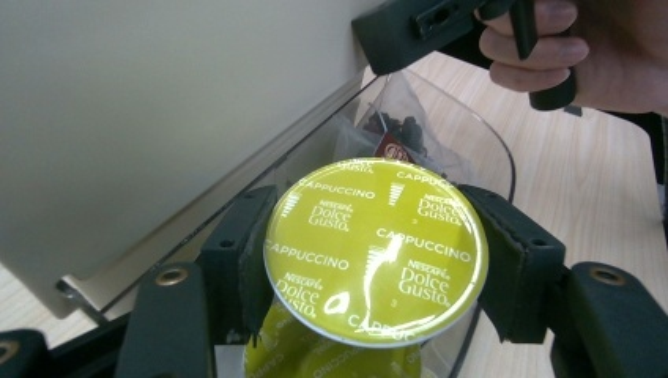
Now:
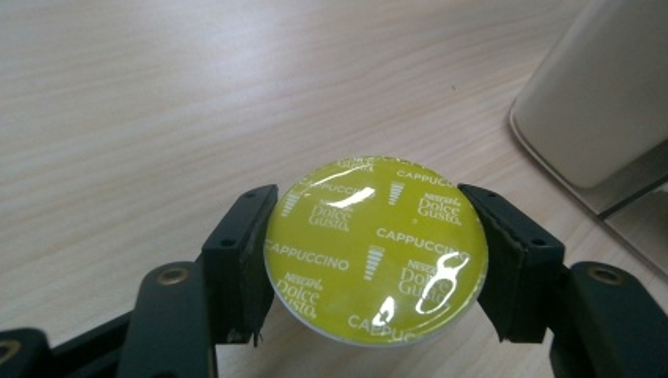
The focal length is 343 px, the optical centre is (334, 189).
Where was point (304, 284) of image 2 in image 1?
moved
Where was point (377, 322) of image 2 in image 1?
moved
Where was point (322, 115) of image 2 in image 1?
out of view
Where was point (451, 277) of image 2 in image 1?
moved
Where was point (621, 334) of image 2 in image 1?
on the gripper
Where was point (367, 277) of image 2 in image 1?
moved
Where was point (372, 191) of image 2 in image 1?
moved
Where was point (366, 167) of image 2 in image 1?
moved
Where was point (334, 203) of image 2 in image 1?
moved
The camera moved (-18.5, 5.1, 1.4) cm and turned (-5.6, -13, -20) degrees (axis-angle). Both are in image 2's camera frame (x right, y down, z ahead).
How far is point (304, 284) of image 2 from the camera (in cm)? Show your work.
In image 1: it moved, so can't triangulate
Depth by eye ≈ 7.6 cm
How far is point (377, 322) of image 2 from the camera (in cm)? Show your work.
In image 1: it moved, so can't triangulate
Depth by eye ≈ 7.0 cm
